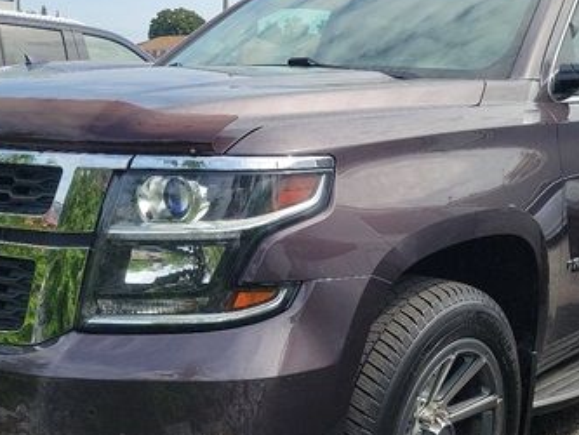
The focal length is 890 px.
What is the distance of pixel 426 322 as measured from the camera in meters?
2.28

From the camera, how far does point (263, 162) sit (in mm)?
2000

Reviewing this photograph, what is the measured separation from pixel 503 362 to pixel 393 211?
2.32 ft

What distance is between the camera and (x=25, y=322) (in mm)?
2025

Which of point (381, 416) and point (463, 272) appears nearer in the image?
point (381, 416)

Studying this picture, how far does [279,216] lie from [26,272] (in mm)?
600

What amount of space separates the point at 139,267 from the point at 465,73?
1.44m

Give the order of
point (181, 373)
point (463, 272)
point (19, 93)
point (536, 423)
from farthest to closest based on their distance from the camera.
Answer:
point (536, 423) → point (463, 272) → point (19, 93) → point (181, 373)

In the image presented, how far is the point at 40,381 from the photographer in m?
1.94

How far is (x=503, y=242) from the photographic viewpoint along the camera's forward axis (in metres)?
2.72

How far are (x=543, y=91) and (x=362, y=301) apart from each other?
3.88 feet

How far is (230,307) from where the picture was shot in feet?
6.41

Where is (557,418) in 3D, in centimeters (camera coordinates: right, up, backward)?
(119, -90, -395)

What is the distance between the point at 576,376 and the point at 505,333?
74 cm

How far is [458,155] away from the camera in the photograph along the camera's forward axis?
8.09 feet

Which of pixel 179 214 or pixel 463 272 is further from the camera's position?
pixel 463 272

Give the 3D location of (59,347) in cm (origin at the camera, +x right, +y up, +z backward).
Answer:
(-51, -29, -196)

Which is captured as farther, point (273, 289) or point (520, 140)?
point (520, 140)

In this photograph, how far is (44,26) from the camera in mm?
8176

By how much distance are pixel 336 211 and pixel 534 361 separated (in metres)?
1.11

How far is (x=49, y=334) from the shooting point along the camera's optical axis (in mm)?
1991

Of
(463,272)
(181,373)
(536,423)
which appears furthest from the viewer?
(536,423)

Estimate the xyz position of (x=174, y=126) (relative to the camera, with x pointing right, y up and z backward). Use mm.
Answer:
(-258, 204, -2006)
